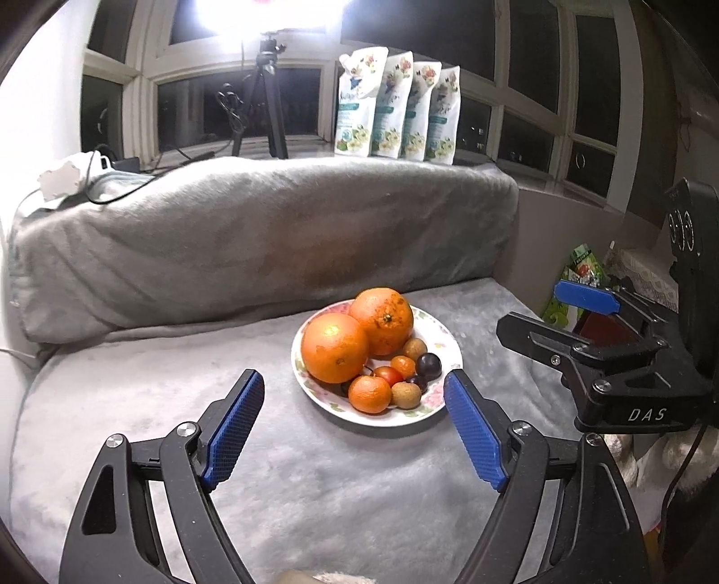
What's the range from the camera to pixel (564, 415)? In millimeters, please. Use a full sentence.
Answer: The distance from the camera to pixel (564, 415) comes out to 229 millimetres.
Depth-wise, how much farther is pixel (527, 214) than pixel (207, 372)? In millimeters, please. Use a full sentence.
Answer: The offset in depth of pixel (527, 214) relative to pixel (207, 372) is 176 millimetres.
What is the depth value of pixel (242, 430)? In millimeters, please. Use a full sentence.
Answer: The range from the camera to pixel (242, 430) is 90 millimetres.
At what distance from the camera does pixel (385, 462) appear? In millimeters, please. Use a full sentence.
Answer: The range from the camera to pixel (385, 462) is 206 millimetres.
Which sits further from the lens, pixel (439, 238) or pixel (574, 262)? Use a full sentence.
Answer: Comparing pixel (439, 238) and pixel (574, 262), the more distant object is pixel (574, 262).
